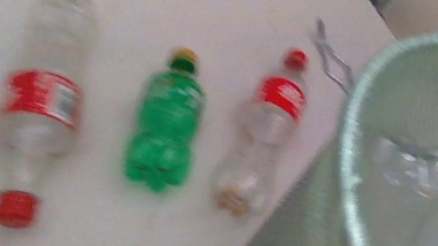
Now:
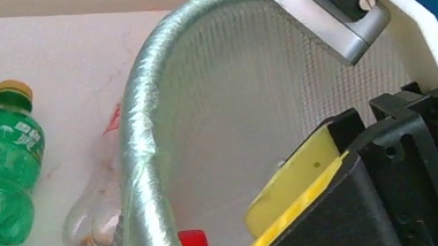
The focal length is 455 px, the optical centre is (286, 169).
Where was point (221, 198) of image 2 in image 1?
hidden
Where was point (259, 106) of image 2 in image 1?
[397, 125]
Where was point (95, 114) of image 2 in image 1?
[241, 82]
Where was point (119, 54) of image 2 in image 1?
[266, 29]
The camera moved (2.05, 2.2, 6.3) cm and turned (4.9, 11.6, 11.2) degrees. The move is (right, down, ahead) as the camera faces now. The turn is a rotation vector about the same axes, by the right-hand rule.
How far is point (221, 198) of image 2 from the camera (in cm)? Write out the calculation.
Match in image 1: hidden, so can't triangulate
Depth by eye ~ 26.6 cm
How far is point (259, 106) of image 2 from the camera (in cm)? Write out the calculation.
Match in image 1: (397, 125)
Lens distortion: small
With the camera's turn undone = (397, 125) rotated by (-4.9, -11.6, -11.2) degrees = (296, 153)
Disparity in y = 153 - 106 = 47 px
Pixels from centre = 153 - 169 = -16 px
Depth = (focal length * move down - pixels from centre * move ahead) / disparity = (455 * 2.2 - (-16) * 6.3) / 47 = (1001 - (-100.8)) / 47 = 1101.8 / 47 = 23.4 cm
